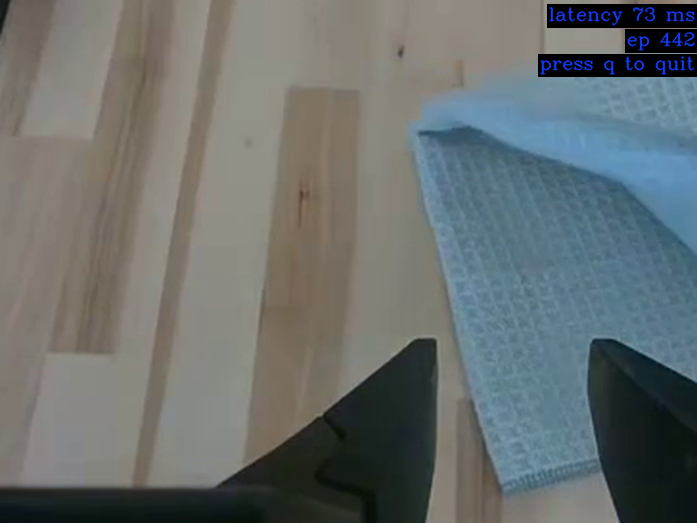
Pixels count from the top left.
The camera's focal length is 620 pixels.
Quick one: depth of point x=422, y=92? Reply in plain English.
That's 0.315 meters.
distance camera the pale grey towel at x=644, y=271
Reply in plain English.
0.281 meters from the camera.
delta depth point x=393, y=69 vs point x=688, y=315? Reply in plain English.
0.047 meters, approximately.
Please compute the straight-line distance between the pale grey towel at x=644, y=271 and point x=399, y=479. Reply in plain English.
0.251 meters or so.
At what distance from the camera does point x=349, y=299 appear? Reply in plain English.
Close to 0.287 meters.
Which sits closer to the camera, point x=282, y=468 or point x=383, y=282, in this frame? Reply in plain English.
Point x=282, y=468 is nearer the lens.
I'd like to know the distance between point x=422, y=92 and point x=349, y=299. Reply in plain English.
0.114 meters or so.
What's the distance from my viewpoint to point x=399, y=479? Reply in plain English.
I'd say 0.071 meters.
